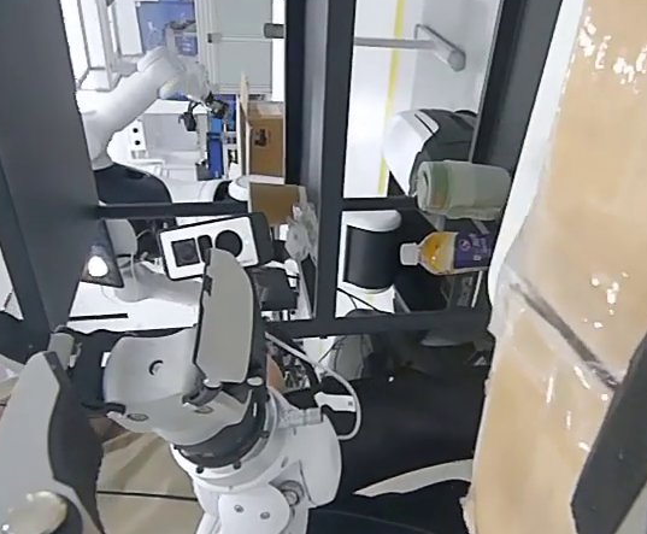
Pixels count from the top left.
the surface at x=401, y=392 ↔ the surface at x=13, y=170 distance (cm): 54.4
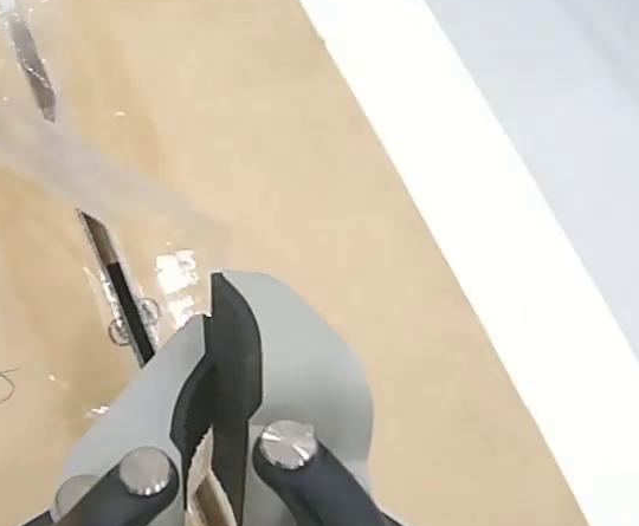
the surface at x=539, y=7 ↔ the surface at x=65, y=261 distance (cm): 144.7
